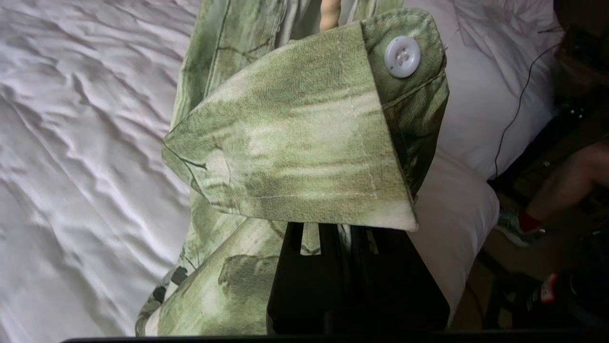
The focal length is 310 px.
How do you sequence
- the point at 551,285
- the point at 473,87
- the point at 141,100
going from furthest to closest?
the point at 473,87 > the point at 141,100 > the point at 551,285

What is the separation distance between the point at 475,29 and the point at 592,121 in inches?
17.93

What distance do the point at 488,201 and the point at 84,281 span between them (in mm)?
611

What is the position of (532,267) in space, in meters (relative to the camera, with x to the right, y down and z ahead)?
(0.872, 0.351, 1.153)

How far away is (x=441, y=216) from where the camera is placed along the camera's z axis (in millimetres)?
479

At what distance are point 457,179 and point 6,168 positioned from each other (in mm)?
638

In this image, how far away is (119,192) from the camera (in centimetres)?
35.5

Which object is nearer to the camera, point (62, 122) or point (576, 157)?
point (62, 122)

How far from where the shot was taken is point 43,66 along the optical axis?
443 millimetres

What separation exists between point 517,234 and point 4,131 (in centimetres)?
154.2

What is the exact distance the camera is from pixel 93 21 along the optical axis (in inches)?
21.44

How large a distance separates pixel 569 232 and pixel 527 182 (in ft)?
0.87

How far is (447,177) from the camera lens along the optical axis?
1.766 ft

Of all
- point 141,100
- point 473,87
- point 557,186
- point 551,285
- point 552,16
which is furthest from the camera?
point 552,16

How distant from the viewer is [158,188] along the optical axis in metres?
0.37

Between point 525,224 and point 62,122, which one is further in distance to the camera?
point 525,224

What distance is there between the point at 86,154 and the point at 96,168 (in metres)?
0.03

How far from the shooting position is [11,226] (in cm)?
30.0

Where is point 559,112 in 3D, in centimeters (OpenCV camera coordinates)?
(83.6, -20.6, 98.9)

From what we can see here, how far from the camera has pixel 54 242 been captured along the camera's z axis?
0.30 metres

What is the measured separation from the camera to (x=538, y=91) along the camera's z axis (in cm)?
93.8

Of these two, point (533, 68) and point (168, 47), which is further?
point (533, 68)

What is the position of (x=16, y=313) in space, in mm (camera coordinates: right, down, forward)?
(-242, 117, 256)
